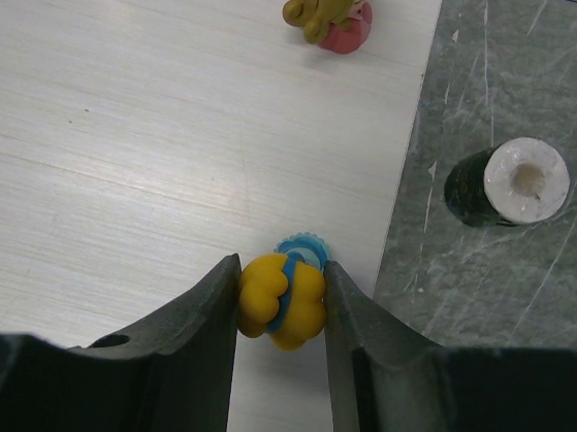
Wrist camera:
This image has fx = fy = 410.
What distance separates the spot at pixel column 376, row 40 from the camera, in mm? 187
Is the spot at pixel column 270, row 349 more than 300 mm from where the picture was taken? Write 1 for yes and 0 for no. 0
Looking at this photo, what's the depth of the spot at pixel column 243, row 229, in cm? 17.6
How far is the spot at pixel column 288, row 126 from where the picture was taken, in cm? 18.1
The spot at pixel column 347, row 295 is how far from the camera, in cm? 10.3
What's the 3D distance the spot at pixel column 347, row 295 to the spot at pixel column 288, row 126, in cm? 10.0
